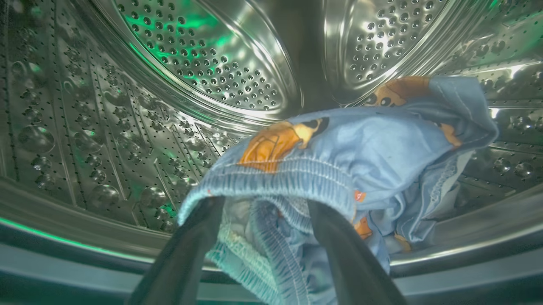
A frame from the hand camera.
pixel (x=278, y=25) depth estimate: 0.263m.
pixel (x=50, y=84) to pixel (x=461, y=102) dist: 0.315m.
measured depth of pixel (x=485, y=19): 0.210m.
lens-to-pixel (x=50, y=67) distance: 0.178m.
estimated depth of pixel (x=473, y=47): 0.223m.
closer: pixel (x=461, y=102) or pixel (x=50, y=84): Pixel (x=461, y=102).
camera range to pixel (x=469, y=13): 0.217m.
